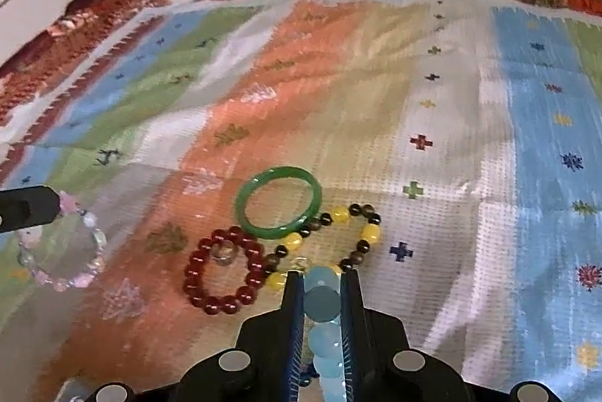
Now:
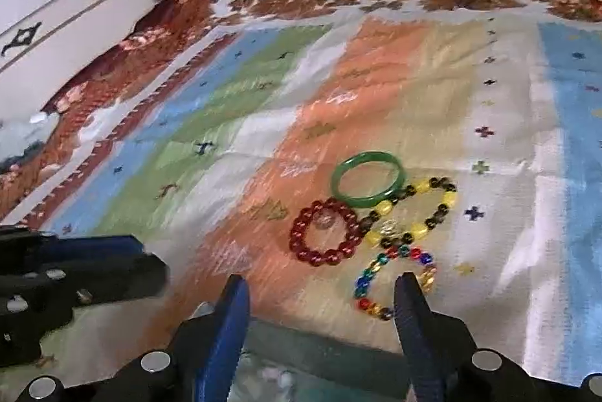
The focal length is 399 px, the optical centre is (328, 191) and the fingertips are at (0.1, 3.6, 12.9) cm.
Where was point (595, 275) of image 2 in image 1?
[546, 335]
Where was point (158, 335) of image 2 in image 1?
[50, 389]
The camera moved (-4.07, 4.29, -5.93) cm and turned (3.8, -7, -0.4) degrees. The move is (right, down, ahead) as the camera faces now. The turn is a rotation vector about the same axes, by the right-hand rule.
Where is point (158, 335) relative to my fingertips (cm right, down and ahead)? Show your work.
Match in image 1: (50, 389)
Lens distortion: too large to triangulate
Depth ≈ 29.3 cm
Right of the camera ≈ -14.0 cm
Down from the camera ≈ 11.9 cm
Offset = (right, down, depth) − fingertips = (-14.0, 11.9, 29.3) − (0.1, 3.6, 12.9) = (-14.1, 8.3, 16.4) cm
Would closing now pinch that exact spot? no
